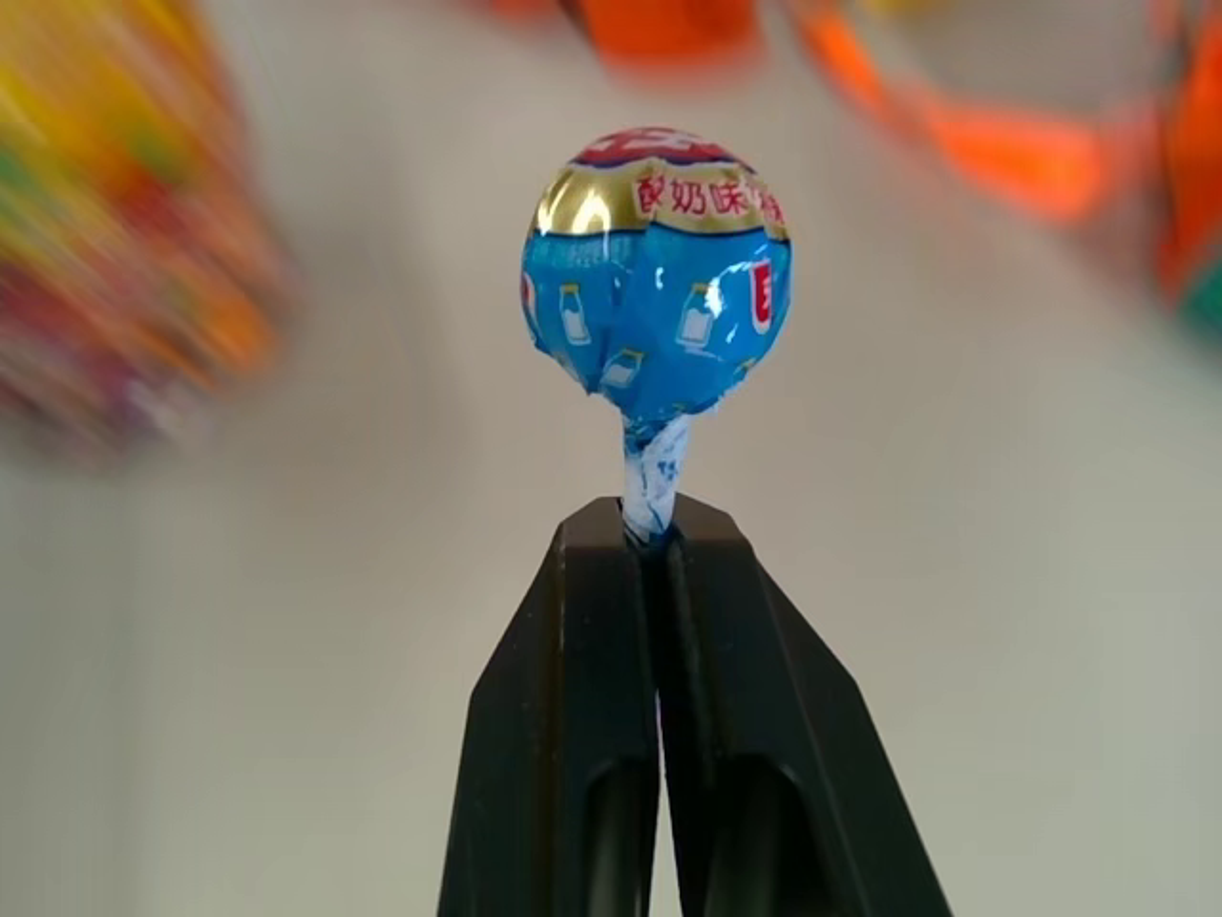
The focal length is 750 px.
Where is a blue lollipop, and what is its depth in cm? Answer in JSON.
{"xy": [655, 258], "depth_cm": 7.6}
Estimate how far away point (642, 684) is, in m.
0.063
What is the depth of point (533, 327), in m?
0.084
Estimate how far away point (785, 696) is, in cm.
6.3
